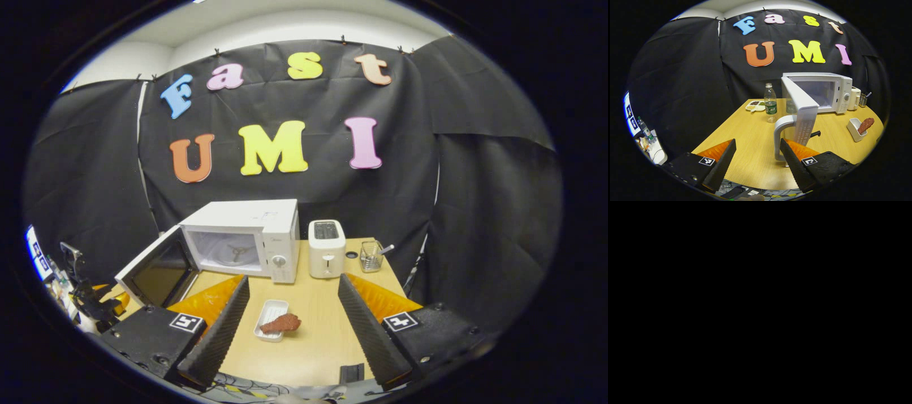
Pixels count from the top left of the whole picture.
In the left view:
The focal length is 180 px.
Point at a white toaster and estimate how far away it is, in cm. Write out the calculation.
Pixel: (326, 249)
Opposite edges: (309, 250), (345, 247)
Size in pixels = sqrt((345 - 309)**2 + (250 - 247)**2) = 36 px
Actual size ~ 11.7 cm
Distance = focal length * actual size / size in pixels = 180 * 11.7 / 36 = 58.5 cm
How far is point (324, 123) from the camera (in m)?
0.831
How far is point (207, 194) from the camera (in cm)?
97.8
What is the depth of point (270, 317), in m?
0.423
